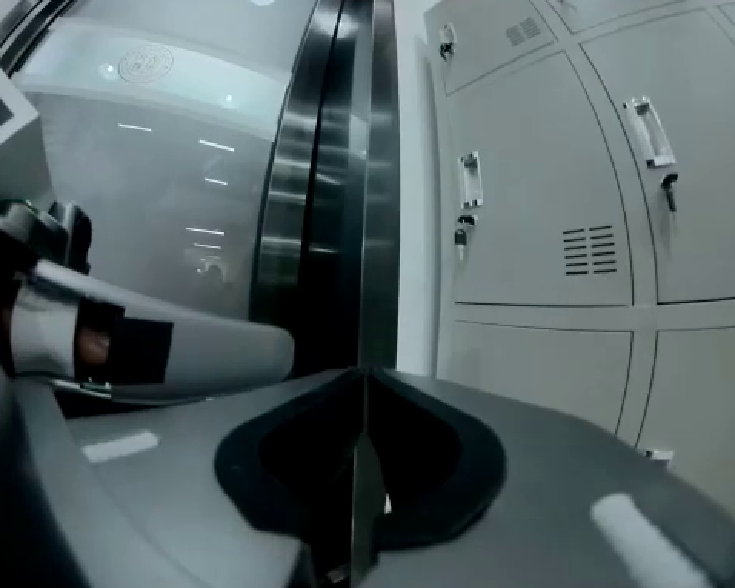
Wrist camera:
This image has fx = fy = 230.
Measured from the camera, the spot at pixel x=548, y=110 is 23.3 cm away.
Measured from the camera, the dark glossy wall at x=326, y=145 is 43.3 cm away.
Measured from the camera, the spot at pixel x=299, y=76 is 43.6 cm away.
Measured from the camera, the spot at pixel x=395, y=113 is 35.1 cm away.
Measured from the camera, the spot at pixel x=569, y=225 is 23.9 cm away.
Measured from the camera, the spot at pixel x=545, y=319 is 27.1 cm away.
